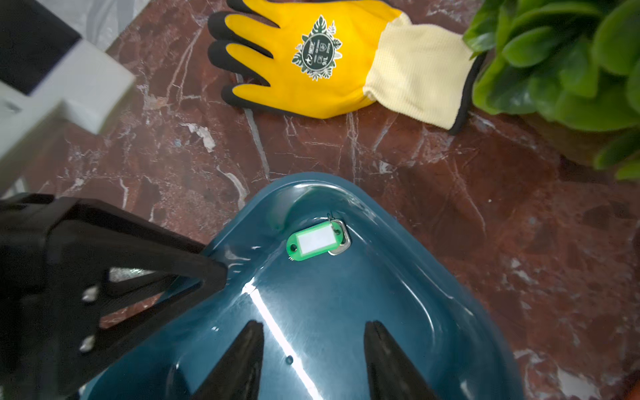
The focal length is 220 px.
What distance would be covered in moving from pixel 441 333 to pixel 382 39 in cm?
20.6

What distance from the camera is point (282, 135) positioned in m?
0.216

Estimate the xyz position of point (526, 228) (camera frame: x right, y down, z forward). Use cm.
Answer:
(14.8, 1.7, 15.5)

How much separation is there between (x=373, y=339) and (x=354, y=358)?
0.102 m

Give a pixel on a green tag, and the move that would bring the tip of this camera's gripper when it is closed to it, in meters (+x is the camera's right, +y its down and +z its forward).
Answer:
(316, 240), offset (0.003, -0.021, 0.087)

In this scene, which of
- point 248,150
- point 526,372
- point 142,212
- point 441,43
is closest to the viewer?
point 526,372

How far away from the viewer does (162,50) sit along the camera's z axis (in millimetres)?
278

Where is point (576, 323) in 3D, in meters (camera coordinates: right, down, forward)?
(0.165, 0.071, 0.140)

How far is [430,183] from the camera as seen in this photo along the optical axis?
0.576 ft

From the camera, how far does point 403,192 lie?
0.179 meters

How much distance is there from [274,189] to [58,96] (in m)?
0.095

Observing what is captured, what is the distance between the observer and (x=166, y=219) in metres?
0.234

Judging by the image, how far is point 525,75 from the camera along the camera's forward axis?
9.6cm

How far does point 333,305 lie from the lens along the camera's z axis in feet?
0.575

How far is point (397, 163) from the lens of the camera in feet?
0.605

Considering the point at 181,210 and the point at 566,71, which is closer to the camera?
the point at 566,71

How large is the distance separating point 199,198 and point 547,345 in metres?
0.291

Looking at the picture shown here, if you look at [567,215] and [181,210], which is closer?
[567,215]
